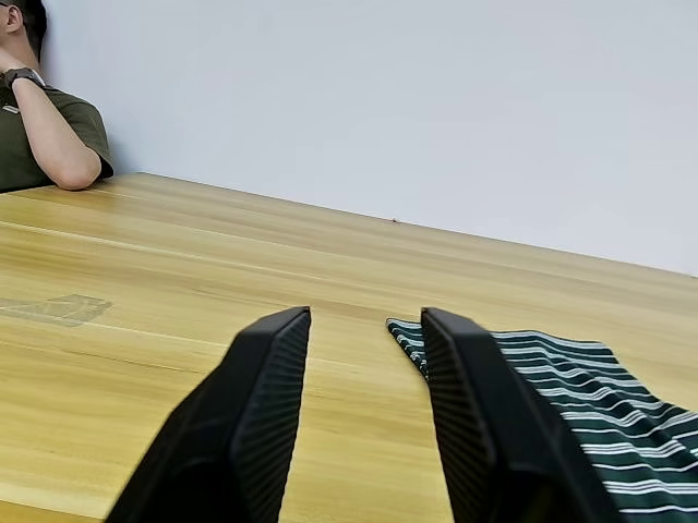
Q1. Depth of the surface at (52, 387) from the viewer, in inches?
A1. around 9 in

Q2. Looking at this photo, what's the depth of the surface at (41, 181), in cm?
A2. around 61 cm

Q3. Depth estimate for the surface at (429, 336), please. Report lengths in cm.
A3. around 9 cm

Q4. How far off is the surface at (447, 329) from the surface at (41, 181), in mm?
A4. around 828 mm

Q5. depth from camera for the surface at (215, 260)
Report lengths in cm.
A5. around 45 cm

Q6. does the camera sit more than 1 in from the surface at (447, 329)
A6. yes

